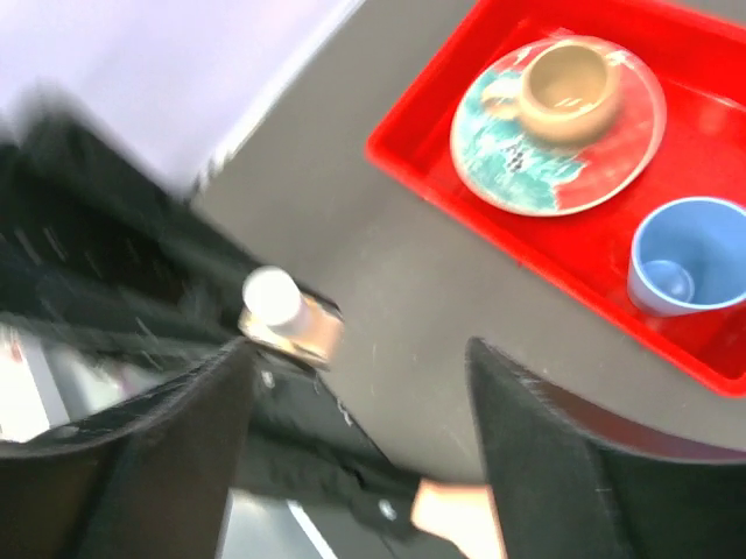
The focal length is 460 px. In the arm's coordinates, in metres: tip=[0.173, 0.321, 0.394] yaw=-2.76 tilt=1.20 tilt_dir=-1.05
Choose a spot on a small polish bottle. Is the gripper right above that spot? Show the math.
Small polish bottle: pixel (283, 319)
Spot straight below the gripper: (485, 402)
Gap right in the image ≈ -0.025 m
Gap up in the image ≈ 0.009 m
Image right, in the arm's axes = (cos(yaw), sin(yaw)) = (cos(-2.76), sin(-2.76)) = (-0.928, -0.372)
Image up, in the arm's axes = (-sin(yaw), cos(yaw)) = (0.372, -0.928)
Move = gap right × image right + gap up × image up = -0.025 × (-0.928, -0.372) + 0.009 × (0.372, -0.928) = (0.027, 0.001) m
Goal = tip + move = (0.173, 0.321) + (0.027, 0.001) = (0.200, 0.322) m
Length of the move = √(0.027² + 0.001²) = 0.027 m
Lined up (within 0.02 m)? 0.027 ≥ 0.02, so no
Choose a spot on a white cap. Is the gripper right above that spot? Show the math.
White cap: pixel (273, 297)
Spot straight below the gripper: (485, 402)
Gap right in the image ≈ -0.026 m
Gap up in the image ≈ 0.016 m
Image right, in the arm's axes = (cos(yaw), sin(yaw)) = (cos(-2.76), sin(-2.76)) = (-0.928, -0.372)
Image up, in the arm's axes = (-sin(yaw), cos(yaw)) = (0.372, -0.928)
Move = gap right × image right + gap up × image up = -0.026 × (-0.928, -0.372) + 0.016 × (0.372, -0.928) = (0.030, -0.005) m
Goal = tip + move = (0.173, 0.321) + (0.030, -0.005) = (0.203, 0.316) m
Length of the move = √(0.030² + (-0.005)²) = 0.030 m
Lined up (within 0.02 m)? 0.030 ≥ 0.02, so no
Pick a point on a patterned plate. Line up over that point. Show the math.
Patterned plate: pixel (529, 179)
Spot straight below the gripper: (485, 402)
Gap right in the image ≈ 0.069 m
Gap up in the image ≈ 0.243 m
Image right, in the arm's axes = (cos(yaw), sin(yaw)) = (cos(-2.76), sin(-2.76)) = (-0.928, -0.372)
Image up, in the arm's axes = (-sin(yaw), cos(yaw)) = (0.372, -0.928)
Move = gap right × image right + gap up × image up = 0.069 × (-0.928, -0.372) + 0.243 × (0.372, -0.928) = (0.026, -0.251) m
Goal = tip + move = (0.173, 0.321) + (0.026, -0.251) = (0.199, 0.070) m
Length of the move = √(0.026² + (-0.251)²) = 0.252 m
Lined up to begin with (within 0.02 m)? 0.252 ≥ 0.02, so no
